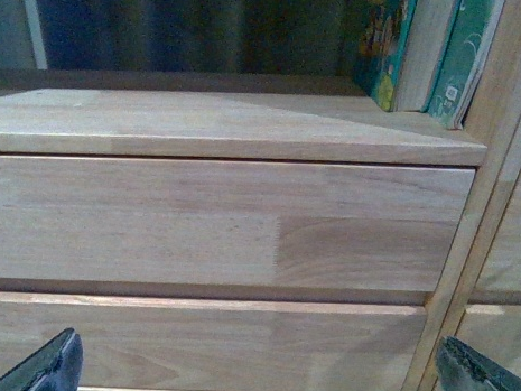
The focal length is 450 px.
How far in front of the tool tip does the teal book at (463, 70) sit along the approach axis, ignoring sideways offset?
a) 0.17 m
b) 0.35 m
-> b
For the next grasp on the teal book at (463, 70), shift left or shift right?
a) left
b) right
-> b
To point my fingers straight at the teal book at (463, 70), up or down in my image?
a) up
b) down
-> a
